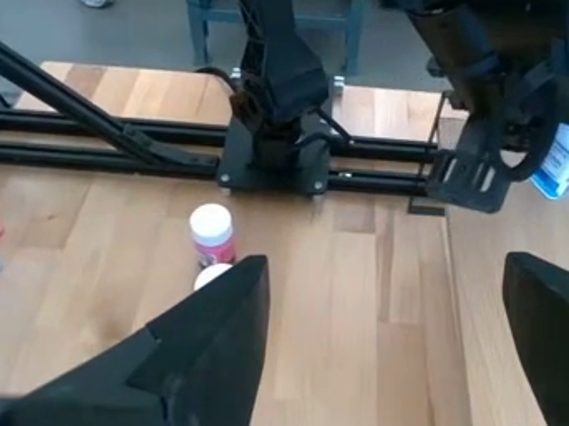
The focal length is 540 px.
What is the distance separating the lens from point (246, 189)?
638mm

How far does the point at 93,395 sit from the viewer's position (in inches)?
2.34

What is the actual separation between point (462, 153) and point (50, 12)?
82.22 inches

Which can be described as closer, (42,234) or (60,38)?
(42,234)

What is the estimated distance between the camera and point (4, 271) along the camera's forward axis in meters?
0.58

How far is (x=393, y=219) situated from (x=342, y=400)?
8.50 inches

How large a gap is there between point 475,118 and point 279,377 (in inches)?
11.71

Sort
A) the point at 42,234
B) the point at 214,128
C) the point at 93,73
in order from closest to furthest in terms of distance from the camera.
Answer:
the point at 42,234 → the point at 214,128 → the point at 93,73

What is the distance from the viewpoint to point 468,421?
0.34m

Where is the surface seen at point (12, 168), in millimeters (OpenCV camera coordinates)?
(-317, -54, 662)

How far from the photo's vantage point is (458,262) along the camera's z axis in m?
0.40

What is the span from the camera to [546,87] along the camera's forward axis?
0.30m

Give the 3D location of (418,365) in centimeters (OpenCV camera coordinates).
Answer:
(12.9, 14.5, 50.6)

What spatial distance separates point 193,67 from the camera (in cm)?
186.1

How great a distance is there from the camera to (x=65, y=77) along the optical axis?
2.496 ft

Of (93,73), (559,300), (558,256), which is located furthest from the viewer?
(93,73)

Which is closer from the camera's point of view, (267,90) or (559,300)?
(559,300)

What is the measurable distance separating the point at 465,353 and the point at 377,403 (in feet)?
0.51

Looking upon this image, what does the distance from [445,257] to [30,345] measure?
0.42 m

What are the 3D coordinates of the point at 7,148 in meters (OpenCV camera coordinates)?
(-0.322, -0.077, 0.660)

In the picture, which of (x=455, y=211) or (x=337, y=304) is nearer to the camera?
(x=455, y=211)

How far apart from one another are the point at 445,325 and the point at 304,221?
0.629ft

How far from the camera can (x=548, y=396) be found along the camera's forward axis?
0.09 m
